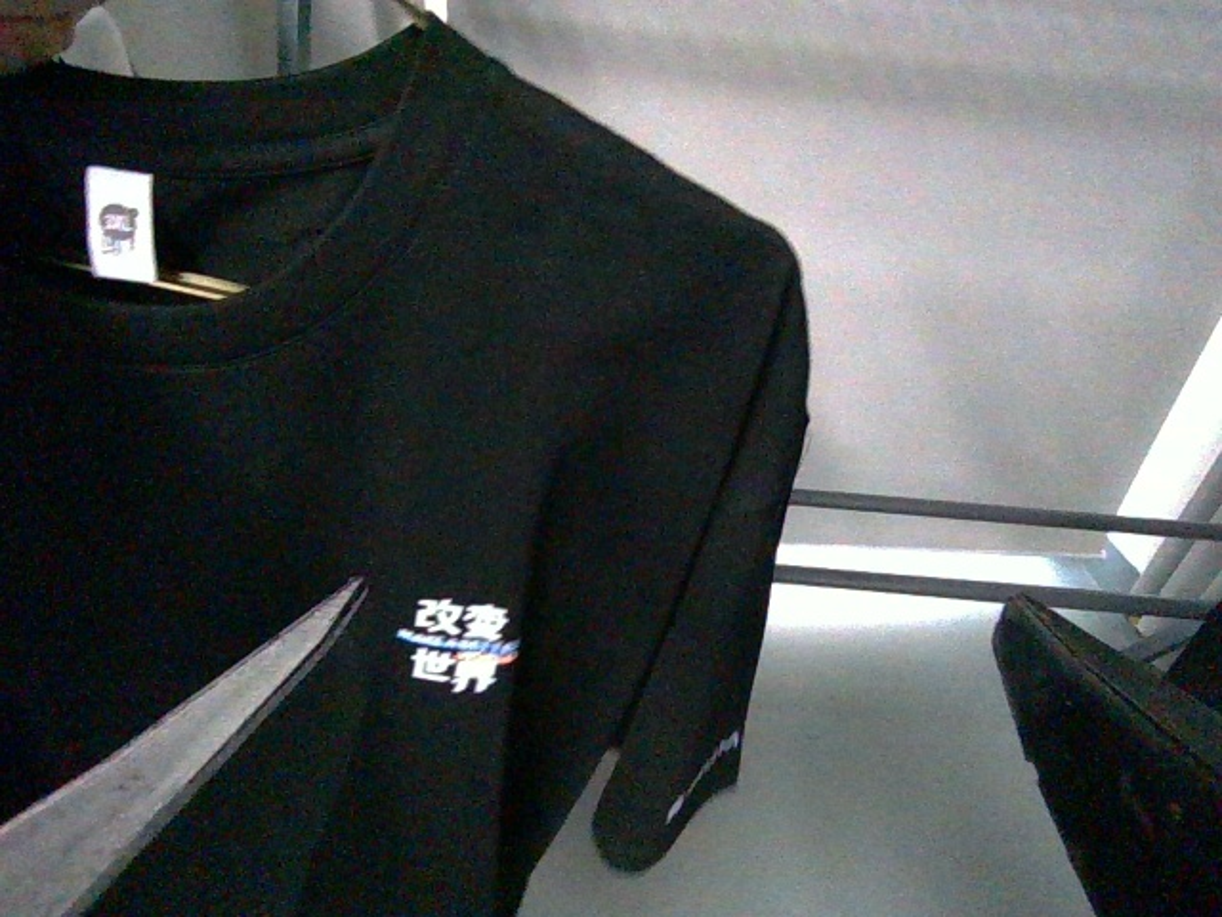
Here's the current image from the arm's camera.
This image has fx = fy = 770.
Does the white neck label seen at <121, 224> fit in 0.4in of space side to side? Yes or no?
No
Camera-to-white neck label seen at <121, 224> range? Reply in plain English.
9.0in from the camera.
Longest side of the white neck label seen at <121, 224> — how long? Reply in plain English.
1.3in or so.
